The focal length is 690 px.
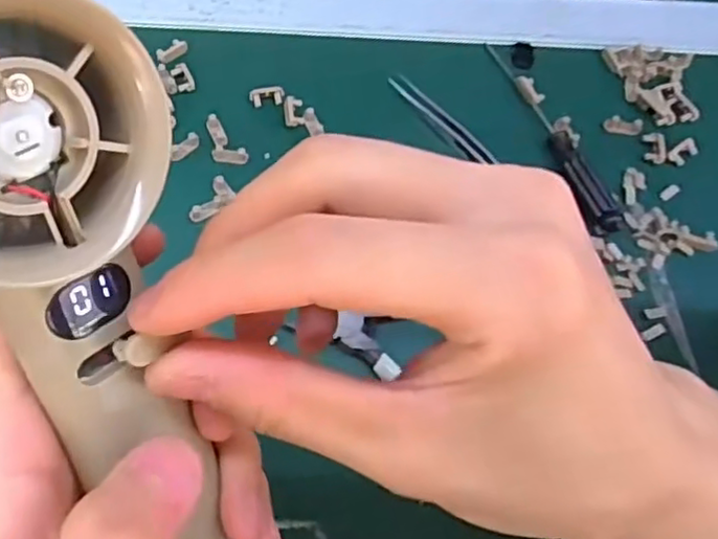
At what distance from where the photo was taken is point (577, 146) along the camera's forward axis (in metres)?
0.397

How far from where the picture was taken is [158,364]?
0.493 feet

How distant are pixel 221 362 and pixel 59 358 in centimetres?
3.7

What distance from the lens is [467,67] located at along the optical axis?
419mm

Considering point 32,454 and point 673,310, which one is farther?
point 673,310

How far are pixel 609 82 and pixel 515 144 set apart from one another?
0.079m

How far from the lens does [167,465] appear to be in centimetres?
15.0

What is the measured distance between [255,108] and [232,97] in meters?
0.014

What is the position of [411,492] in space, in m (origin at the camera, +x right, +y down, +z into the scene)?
(0.010, 0.048, 0.162)

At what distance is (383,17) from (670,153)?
17.6 cm

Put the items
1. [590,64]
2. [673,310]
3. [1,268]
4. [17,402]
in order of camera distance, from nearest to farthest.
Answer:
1. [1,268]
2. [17,402]
3. [673,310]
4. [590,64]

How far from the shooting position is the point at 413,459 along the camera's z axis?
0.521 feet

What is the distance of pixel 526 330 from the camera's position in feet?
0.443

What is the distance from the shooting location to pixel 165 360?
15.0cm

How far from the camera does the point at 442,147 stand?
38.9cm

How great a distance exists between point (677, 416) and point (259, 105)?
0.265 metres

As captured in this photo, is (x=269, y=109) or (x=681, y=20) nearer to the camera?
(x=269, y=109)

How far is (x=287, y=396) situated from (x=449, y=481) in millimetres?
39

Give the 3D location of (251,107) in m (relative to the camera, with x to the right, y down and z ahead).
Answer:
(-0.062, -0.092, 0.375)

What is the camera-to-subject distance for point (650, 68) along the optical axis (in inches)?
16.90

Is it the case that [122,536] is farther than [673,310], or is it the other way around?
[673,310]

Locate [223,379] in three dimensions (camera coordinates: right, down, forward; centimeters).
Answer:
(-3.1, 2.4, 15.1)

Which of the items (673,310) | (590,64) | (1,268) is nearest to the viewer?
(1,268)
